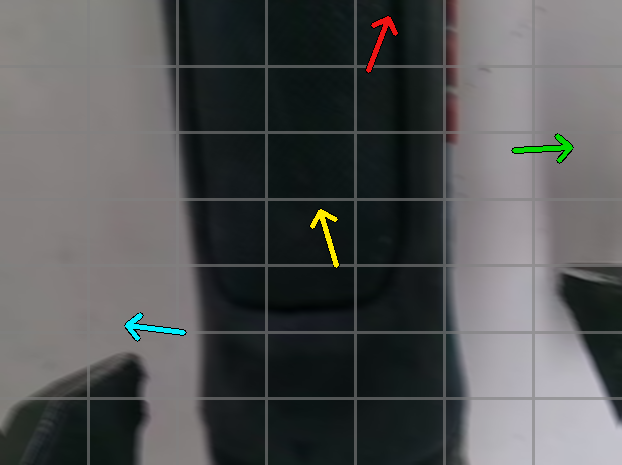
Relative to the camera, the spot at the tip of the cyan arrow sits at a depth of 5 in.
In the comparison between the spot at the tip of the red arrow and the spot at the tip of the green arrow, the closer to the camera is the spot at the tip of the red arrow.
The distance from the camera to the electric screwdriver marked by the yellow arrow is 3 in.
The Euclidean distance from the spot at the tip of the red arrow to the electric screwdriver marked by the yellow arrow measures 1 in.
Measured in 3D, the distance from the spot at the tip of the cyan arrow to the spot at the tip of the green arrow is 3 in.
